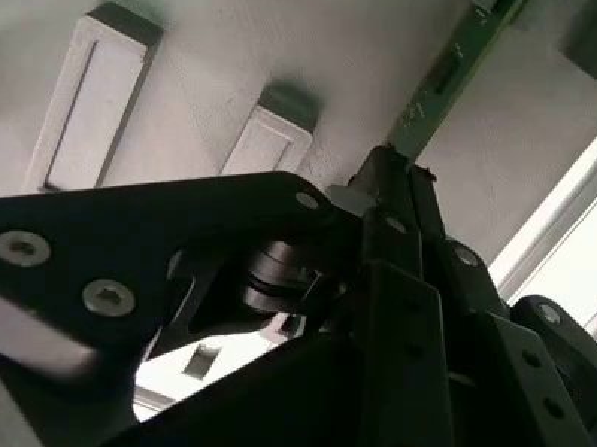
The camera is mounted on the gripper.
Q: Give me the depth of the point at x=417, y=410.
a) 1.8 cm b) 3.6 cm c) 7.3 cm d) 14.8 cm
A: c
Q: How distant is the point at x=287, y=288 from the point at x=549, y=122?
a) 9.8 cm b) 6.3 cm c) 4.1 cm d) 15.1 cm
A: a
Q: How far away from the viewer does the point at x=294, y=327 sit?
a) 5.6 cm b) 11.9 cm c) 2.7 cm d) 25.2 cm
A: b
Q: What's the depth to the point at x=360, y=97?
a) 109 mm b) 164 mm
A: b
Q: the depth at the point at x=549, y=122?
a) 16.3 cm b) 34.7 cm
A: a
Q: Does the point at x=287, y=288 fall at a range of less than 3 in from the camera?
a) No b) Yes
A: a
